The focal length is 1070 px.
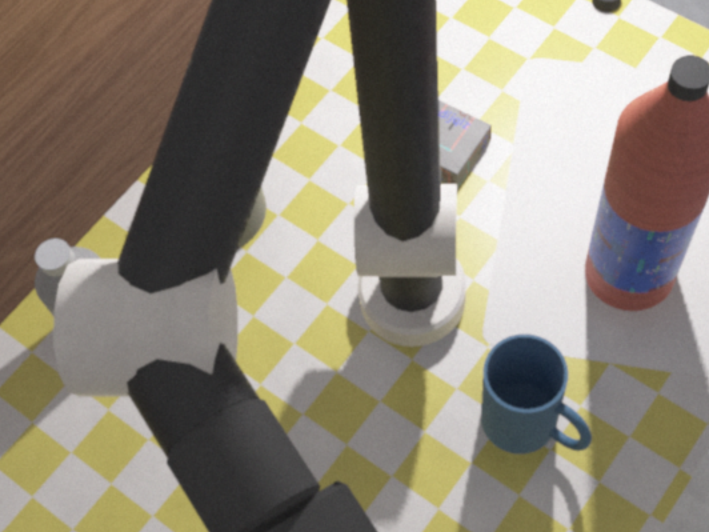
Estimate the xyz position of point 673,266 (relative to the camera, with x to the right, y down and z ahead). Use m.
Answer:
(0.286, 0.000, 0.949)

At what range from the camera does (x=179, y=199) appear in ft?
1.895

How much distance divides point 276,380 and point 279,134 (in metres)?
0.458

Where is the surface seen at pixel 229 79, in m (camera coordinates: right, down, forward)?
(-0.065, -0.098, 0.567)

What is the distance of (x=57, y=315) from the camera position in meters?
0.584

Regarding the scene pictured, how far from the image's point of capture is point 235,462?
0.560 m

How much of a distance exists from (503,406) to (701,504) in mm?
1113

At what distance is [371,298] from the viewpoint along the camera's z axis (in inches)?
39.75

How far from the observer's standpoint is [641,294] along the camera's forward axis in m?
0.984

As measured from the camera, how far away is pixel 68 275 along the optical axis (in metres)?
0.598

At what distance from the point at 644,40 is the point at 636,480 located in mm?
496

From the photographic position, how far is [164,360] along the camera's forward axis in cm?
58.1

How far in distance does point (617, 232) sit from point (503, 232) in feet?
0.579

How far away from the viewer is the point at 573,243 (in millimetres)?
1057
